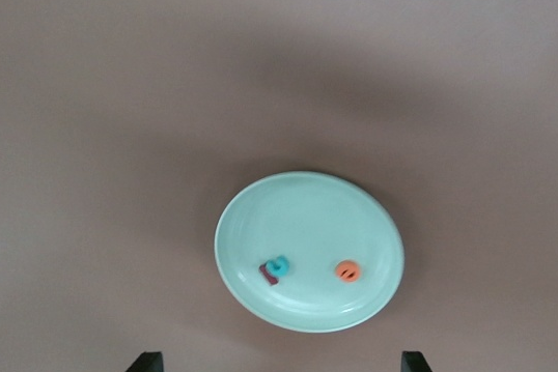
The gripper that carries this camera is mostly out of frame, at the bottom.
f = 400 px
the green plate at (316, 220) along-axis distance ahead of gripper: 26 cm
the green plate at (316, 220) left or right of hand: right
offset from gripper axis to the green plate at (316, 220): 2 cm right, 3 cm up
